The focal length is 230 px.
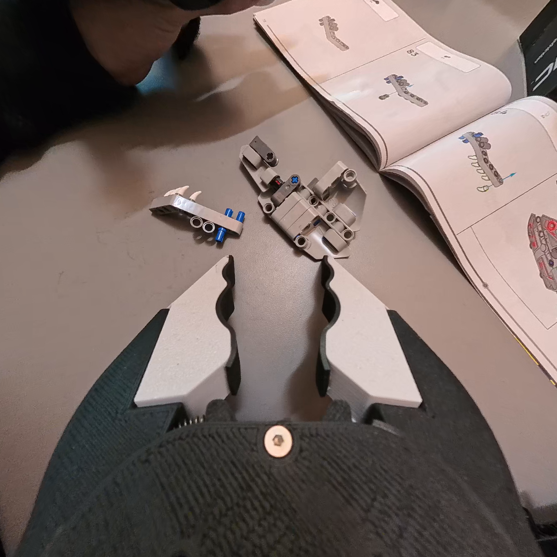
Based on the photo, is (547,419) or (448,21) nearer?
(547,419)

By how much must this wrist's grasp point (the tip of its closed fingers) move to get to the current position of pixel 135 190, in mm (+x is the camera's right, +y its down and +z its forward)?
(-104, -49, 17)

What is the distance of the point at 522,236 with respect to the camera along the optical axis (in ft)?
0.516

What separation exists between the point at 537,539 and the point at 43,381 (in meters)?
0.251

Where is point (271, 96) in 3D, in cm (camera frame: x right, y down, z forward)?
(-0.5, -15.1, 19.4)

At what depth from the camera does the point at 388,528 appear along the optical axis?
3.9 centimetres

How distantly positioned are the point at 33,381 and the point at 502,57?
429mm

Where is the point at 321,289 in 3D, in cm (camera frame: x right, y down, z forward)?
(2.8, 0.7, 15.1)

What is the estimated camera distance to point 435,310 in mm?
147

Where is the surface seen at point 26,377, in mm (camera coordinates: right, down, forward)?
(-146, 57, 135)

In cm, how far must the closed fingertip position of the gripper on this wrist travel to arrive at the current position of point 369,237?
6.5

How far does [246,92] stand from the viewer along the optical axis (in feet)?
0.640

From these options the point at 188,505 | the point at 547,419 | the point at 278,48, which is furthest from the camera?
the point at 278,48

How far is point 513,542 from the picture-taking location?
0.041 m

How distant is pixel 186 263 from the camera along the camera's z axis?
0.155m

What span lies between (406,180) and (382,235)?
0.040 metres

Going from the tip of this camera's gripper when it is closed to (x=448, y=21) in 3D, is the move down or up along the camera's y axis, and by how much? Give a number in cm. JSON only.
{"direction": "up", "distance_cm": 22.6}

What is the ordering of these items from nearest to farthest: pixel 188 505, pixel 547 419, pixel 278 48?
pixel 188 505 → pixel 547 419 → pixel 278 48

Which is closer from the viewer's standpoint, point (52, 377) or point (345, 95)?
point (52, 377)

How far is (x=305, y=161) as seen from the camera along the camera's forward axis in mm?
177

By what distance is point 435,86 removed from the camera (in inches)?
7.08

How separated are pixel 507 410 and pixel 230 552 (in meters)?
0.169

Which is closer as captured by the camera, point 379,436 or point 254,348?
point 379,436

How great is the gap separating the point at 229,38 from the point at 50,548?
314mm

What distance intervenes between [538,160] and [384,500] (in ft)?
0.762

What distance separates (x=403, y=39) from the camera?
0.684ft

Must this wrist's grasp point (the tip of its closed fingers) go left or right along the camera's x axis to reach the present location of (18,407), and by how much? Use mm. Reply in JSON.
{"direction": "left", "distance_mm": 146}
